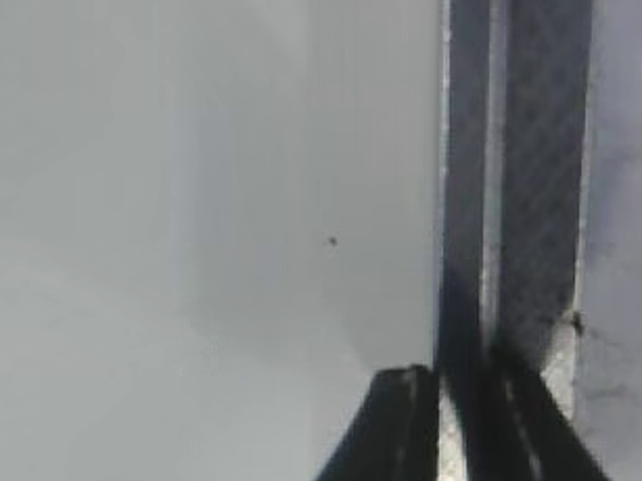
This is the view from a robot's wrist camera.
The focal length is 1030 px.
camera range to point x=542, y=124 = 12.4 cm
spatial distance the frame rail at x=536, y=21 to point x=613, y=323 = 4.2 cm
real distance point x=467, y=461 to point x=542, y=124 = 4.7 cm
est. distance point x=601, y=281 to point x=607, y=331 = 0.7 cm
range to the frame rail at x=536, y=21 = 12.0 cm
